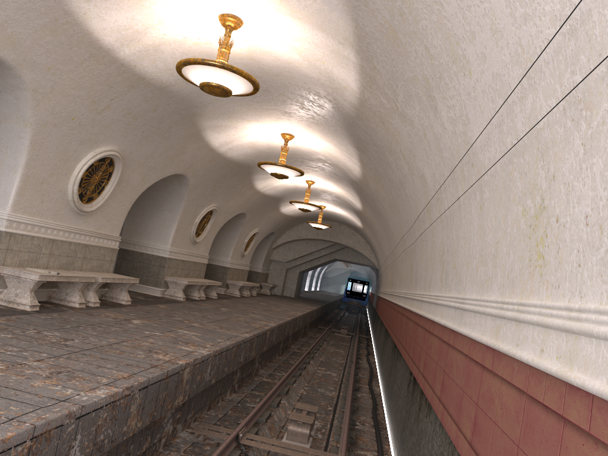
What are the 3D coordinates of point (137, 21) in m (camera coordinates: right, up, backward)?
(-2.00, 2.48, -6.32)

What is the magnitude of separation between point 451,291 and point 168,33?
482 cm

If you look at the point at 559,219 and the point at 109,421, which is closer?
the point at 559,219

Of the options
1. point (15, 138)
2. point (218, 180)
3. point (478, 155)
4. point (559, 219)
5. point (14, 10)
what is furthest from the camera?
point (218, 180)

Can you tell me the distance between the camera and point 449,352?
160 inches

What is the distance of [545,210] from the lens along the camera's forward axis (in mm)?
2203

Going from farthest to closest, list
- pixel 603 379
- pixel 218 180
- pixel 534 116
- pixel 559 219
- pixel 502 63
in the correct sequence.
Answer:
1. pixel 218 180
2. pixel 502 63
3. pixel 534 116
4. pixel 559 219
5. pixel 603 379

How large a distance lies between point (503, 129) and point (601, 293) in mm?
1371

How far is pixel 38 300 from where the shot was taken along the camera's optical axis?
8078mm

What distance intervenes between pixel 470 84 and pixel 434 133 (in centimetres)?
136

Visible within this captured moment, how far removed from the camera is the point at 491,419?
260cm

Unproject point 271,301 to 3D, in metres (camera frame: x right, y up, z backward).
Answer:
(-1.26, -2.80, -20.11)

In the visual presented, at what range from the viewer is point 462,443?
3.11 m

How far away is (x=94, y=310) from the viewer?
8.24m

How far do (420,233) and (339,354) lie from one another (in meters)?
11.3

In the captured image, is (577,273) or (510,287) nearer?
(577,273)

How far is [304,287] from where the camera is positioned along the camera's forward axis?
44.3 meters

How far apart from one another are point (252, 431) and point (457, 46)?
5.44m

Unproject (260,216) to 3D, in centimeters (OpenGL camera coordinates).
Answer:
(-161, 43, -1944)

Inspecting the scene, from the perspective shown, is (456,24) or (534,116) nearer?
(534,116)

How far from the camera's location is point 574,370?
1.71 metres

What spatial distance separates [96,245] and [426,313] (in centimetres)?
637

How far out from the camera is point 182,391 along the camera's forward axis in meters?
5.73
